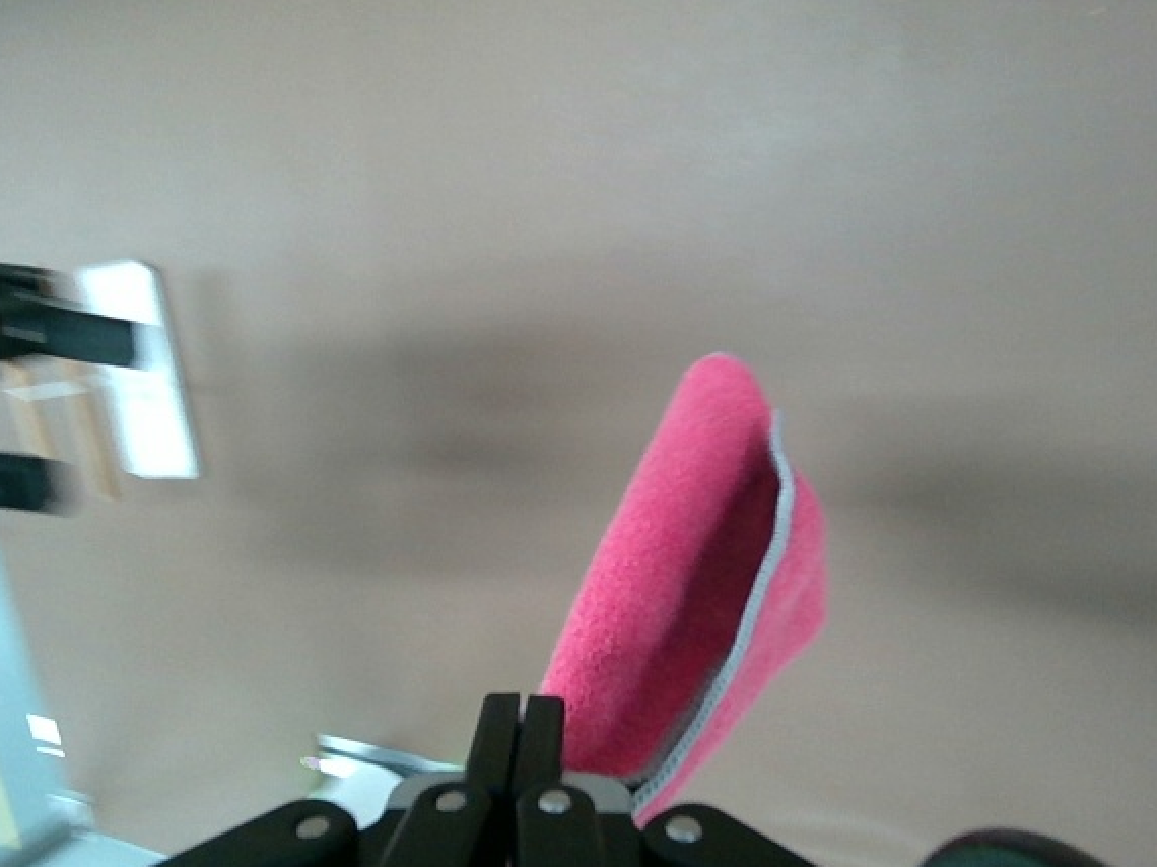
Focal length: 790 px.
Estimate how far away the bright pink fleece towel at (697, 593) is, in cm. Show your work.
True size ≈ 5.4 cm
Edge pixels: (601, 546), (803, 646)
Apparent size = √((803 − 601)² + (646 − 546)²) = 225 px
Depth = focal length × true size ÷ apparent size = 790 × 5.4 ÷ 225 = 19.0 cm
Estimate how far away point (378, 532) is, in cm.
81.5
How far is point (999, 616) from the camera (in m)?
0.57
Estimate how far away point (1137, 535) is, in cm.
52.4
